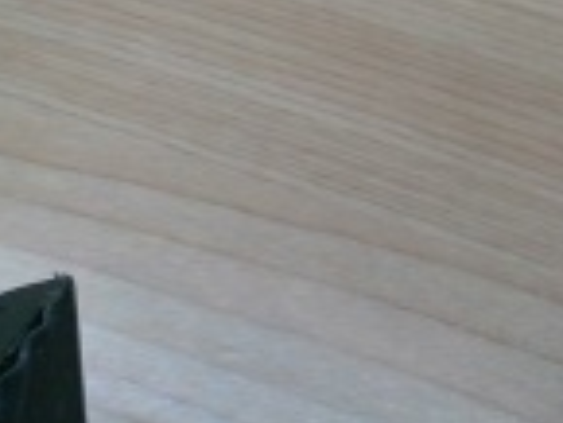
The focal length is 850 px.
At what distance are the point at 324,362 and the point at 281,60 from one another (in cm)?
5.5

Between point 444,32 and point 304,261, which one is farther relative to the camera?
point 444,32

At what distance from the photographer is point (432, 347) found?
4.56 inches

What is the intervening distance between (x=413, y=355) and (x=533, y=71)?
0.178ft

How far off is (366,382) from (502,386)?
18 mm

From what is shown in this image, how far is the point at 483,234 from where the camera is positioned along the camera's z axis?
0.124 meters

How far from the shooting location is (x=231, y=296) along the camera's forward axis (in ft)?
0.401

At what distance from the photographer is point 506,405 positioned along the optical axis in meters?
0.111

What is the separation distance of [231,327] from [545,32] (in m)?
0.074

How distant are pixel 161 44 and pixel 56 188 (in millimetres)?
32

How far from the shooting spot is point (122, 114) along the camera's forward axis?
0.464 feet

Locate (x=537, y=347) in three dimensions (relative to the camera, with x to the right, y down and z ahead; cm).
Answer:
(3.5, 1.9, 11.5)

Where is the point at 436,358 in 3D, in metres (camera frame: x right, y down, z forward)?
(0.021, 0.020, 0.115)

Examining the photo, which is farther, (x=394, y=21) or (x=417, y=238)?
(x=394, y=21)

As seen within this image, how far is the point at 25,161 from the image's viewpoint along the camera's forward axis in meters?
0.138

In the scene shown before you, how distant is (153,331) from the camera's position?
0.394ft

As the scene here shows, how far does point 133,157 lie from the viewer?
13.6 cm

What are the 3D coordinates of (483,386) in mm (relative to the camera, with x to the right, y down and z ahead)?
(27, 24, 112)

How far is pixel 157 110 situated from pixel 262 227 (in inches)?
1.14

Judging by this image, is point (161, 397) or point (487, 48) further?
point (487, 48)

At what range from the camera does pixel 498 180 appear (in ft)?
0.423
